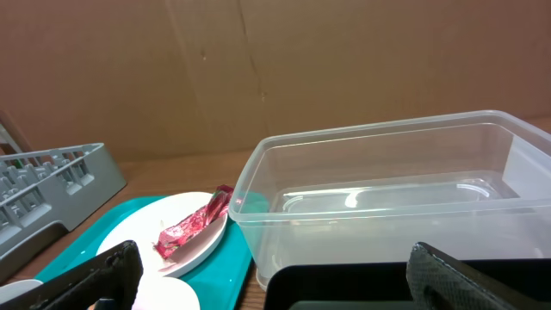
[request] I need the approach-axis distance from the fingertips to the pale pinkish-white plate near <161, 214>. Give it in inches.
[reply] Along the gripper's pointing direction, the pale pinkish-white plate near <161, 214> lies ahead of the fingertips by 12.2 inches.
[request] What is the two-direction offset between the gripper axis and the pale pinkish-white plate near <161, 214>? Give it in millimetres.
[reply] Aligning the claw with the pale pinkish-white plate near <161, 214> in the end effector's frame takes 189 millimetres left and 215 millimetres down.
